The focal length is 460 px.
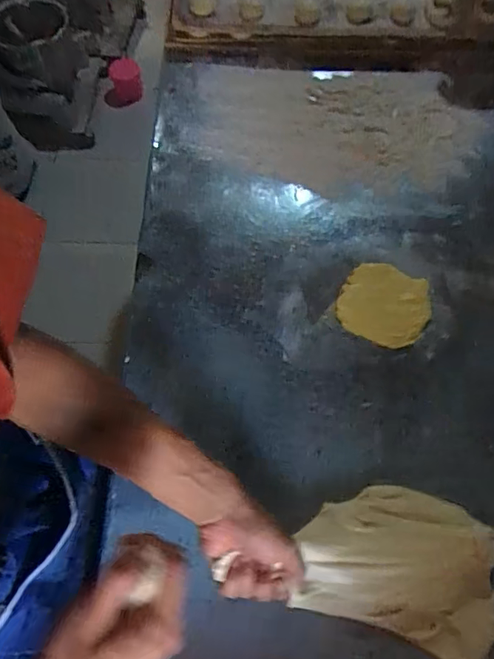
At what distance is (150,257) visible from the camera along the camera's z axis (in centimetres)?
64.7

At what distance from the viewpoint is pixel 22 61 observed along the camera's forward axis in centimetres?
214.1

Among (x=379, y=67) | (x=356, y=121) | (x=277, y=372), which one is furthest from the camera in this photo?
(x=379, y=67)

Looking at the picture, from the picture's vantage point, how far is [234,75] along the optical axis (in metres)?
0.802

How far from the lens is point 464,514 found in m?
0.505

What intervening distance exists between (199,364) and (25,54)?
2.258 meters

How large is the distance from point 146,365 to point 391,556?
35.0 centimetres

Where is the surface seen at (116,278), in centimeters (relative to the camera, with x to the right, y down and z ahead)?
(-50.3, -19.8, 178.9)

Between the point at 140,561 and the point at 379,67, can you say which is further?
the point at 379,67

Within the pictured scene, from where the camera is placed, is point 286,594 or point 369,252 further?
point 369,252

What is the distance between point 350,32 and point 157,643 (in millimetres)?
934

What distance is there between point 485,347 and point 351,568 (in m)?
0.316

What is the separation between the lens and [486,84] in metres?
0.912

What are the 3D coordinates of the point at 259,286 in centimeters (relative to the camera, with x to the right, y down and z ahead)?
(1.6, -5.8, 62.5)

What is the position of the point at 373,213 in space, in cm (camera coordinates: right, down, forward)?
(18.3, -16.8, 67.2)

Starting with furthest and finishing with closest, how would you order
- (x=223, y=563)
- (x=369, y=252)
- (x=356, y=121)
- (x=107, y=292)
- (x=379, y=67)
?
1. (x=107, y=292)
2. (x=379, y=67)
3. (x=356, y=121)
4. (x=369, y=252)
5. (x=223, y=563)

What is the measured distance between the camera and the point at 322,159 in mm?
719

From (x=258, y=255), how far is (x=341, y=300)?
5.09 inches

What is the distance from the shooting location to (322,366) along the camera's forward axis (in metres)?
0.587

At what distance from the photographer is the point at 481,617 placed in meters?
0.475

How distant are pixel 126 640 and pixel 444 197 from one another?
68.2 centimetres

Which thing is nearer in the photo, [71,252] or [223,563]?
[223,563]

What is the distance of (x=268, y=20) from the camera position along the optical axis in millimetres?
864
